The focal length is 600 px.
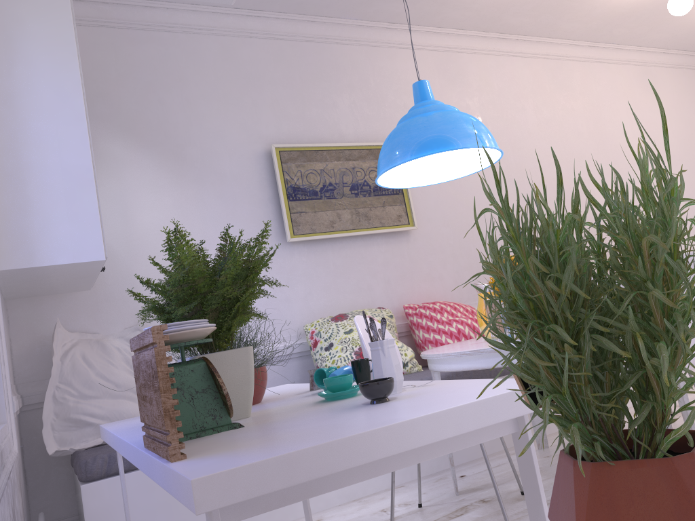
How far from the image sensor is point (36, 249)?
2.27 meters

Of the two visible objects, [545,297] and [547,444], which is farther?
[547,444]

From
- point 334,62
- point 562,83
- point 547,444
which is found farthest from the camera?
point 562,83

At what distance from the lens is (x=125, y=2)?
11.6ft

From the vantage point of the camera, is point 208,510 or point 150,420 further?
point 150,420

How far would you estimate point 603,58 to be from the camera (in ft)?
18.1

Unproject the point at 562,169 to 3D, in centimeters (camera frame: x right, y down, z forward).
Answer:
(180, -76, 502)

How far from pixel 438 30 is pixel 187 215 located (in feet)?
8.07

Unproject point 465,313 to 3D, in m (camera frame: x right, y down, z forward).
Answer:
(0.76, 0.34, 3.88)

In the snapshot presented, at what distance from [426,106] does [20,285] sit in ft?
6.27

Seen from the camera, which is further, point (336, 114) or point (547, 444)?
point (336, 114)

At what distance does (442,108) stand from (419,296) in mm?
1820

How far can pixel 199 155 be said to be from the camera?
11.9 feet

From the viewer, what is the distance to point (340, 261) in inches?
154

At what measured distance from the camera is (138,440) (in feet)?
4.76

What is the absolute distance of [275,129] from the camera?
3.88m

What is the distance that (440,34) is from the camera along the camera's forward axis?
182 inches

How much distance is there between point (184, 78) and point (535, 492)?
3225mm

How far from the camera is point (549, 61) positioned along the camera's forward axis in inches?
205

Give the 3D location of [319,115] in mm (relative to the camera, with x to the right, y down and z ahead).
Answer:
(-190, -976, 4052)

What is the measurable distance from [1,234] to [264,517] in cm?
159

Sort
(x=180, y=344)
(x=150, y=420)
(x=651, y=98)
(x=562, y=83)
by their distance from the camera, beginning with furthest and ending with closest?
(x=651, y=98)
(x=562, y=83)
(x=180, y=344)
(x=150, y=420)

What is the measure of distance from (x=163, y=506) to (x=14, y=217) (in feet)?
4.25
